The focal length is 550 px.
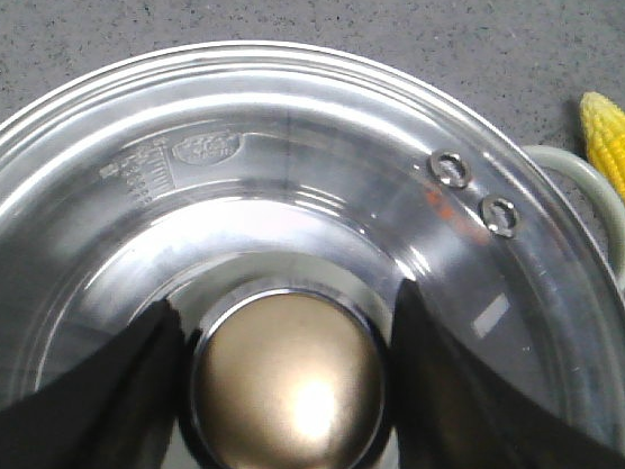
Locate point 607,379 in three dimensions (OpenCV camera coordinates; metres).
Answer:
(0.096, 0.047, 0.185)

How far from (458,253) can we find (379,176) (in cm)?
4.3

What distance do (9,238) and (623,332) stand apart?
20.7 centimetres

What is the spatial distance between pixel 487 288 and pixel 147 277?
0.460 ft

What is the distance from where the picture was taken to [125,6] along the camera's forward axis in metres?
0.357

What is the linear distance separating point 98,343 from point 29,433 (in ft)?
0.556

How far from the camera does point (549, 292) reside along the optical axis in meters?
0.198

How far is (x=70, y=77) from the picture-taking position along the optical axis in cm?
33.7

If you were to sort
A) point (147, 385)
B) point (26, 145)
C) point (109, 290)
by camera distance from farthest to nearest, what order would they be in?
point (109, 290)
point (26, 145)
point (147, 385)

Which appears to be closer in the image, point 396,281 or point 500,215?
point 500,215

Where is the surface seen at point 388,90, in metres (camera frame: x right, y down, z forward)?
(0.028, -0.052, 0.200)

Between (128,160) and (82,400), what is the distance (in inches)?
5.59

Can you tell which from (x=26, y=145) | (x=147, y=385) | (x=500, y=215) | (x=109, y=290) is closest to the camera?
(x=147, y=385)

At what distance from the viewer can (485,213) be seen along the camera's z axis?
0.206 meters

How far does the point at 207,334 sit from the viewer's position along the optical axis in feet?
0.361

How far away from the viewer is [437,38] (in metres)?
0.383

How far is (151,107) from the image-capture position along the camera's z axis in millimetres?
196

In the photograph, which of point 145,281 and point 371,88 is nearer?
point 371,88

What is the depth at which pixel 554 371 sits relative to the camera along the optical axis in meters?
0.194

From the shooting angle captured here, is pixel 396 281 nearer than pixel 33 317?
No

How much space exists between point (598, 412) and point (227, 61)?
17.1cm

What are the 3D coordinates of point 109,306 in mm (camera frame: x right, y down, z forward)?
(-85, 30, 231)

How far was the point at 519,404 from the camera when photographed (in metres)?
0.084
